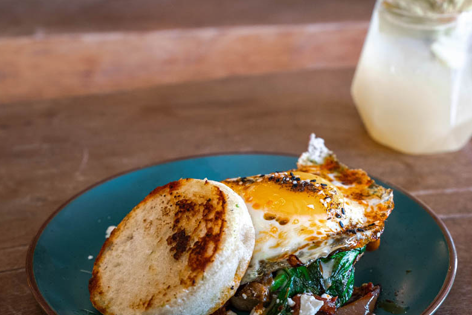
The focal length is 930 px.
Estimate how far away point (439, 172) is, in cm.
68.7
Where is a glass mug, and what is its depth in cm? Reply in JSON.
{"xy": [433, 77], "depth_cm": 66.9}
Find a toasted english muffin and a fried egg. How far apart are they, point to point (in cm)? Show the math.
Toasted english muffin: pixel (173, 258), depth ~ 47.1 cm
Fried egg: pixel (311, 210), depth ~ 50.9 cm
Difference in the image plane ~ 7.5 cm
Depth difference = 50.9 - 47.1 = 3.8 cm
Total distance = sqrt(difference in the image plane**2 + depth difference**2) = sqrt(7.5**2 + 3.8**2) = 8.4 cm
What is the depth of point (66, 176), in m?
0.665
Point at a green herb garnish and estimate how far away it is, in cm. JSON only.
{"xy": [309, 285], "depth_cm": 49.9}
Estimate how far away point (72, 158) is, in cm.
69.1
